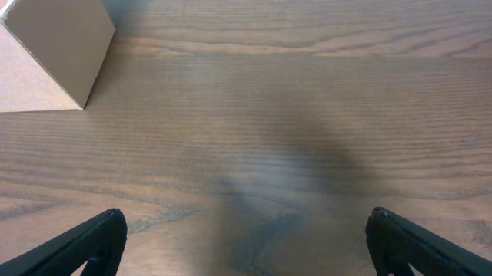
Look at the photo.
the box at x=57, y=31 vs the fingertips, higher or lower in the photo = higher
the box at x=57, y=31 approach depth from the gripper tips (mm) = 160
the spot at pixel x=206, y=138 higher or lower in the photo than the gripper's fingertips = higher
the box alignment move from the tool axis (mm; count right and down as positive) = -163, -65
